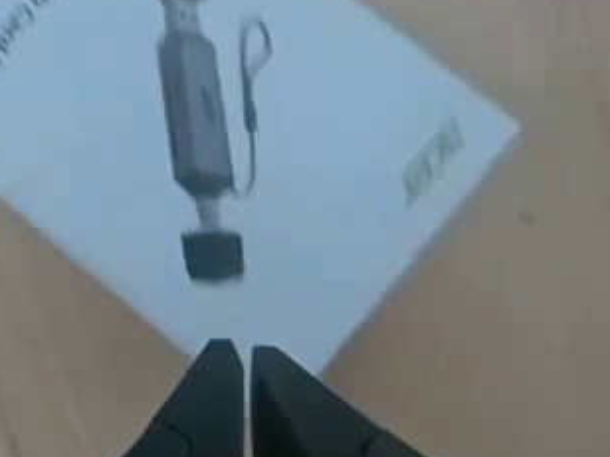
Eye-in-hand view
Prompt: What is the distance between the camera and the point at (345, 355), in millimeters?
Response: I'd estimate 159 mm.

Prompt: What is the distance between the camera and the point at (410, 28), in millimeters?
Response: I'd estimate 163 mm.

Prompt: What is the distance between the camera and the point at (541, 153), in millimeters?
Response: I'd estimate 163 mm.

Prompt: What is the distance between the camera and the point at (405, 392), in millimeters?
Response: I'd estimate 159 mm.

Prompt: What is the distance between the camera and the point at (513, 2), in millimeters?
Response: I'd estimate 165 mm.

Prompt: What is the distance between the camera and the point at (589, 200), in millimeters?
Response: I'd estimate 163 mm.

